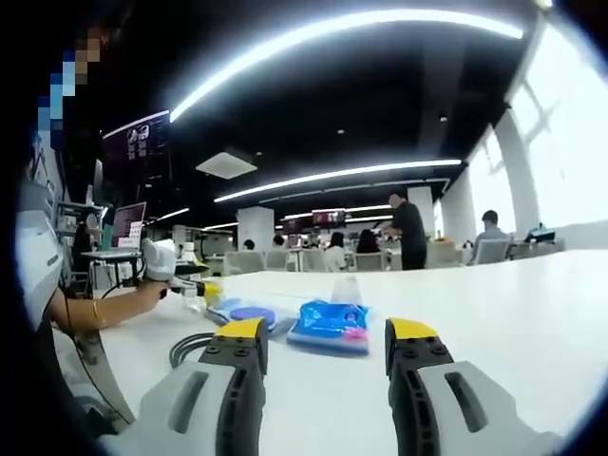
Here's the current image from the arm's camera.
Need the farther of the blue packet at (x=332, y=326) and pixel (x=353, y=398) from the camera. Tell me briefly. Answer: Probably the blue packet at (x=332, y=326).
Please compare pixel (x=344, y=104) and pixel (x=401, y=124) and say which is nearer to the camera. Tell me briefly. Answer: It's pixel (x=344, y=104).
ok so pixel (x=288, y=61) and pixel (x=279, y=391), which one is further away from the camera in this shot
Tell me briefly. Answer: Pixel (x=288, y=61) is more distant.
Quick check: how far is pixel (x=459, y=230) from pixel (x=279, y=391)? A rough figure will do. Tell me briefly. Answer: They're about 5.2m apart.
